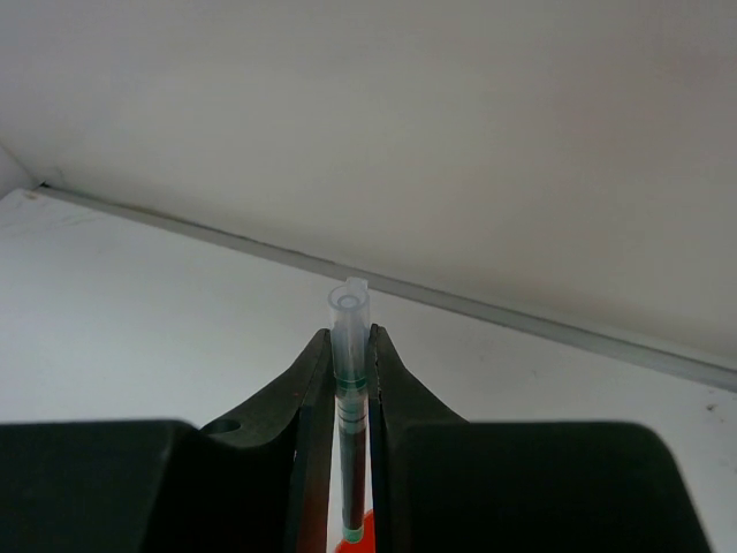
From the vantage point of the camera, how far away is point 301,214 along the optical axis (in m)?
0.486

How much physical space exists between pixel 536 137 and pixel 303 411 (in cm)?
26.8

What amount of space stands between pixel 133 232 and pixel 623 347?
0.601m

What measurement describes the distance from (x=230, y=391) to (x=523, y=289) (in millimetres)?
287

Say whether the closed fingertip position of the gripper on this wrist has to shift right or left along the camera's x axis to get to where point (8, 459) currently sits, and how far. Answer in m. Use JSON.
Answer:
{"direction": "left", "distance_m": 0.021}

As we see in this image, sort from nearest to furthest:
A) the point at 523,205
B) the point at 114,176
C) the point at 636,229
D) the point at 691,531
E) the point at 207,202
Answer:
the point at 691,531 → the point at 636,229 → the point at 523,205 → the point at 207,202 → the point at 114,176

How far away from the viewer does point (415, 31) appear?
27.5 cm

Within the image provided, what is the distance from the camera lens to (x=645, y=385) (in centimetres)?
36.4

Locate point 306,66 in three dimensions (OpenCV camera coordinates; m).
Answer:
(-0.047, -0.157, 0.332)

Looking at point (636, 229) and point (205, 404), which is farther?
point (205, 404)

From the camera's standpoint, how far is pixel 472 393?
38.4 cm

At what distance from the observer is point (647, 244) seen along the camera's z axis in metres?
0.316

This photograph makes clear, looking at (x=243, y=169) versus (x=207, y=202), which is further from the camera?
(x=207, y=202)

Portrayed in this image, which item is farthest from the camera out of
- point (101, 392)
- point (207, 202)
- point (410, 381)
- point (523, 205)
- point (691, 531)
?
point (207, 202)

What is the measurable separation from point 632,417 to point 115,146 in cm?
62.2

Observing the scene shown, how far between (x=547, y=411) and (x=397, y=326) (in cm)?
15.2

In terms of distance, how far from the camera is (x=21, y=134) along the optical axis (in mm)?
670

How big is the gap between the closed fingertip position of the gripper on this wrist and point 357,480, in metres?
0.060

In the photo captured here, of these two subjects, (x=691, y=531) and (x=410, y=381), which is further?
(x=410, y=381)

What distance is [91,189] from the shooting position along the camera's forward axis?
0.702m

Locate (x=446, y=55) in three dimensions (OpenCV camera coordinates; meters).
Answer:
(0.046, -0.138, 0.278)

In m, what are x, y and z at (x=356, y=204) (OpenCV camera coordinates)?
(-0.014, -0.071, 0.430)

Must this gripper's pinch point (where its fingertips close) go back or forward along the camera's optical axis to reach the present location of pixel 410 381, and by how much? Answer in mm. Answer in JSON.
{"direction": "back", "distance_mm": 52}

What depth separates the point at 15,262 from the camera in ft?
2.029

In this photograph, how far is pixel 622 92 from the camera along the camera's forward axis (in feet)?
0.813

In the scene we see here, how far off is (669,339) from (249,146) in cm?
41.3

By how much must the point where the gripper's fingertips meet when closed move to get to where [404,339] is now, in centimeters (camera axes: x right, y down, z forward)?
(3.7, 3.7, 28.1)
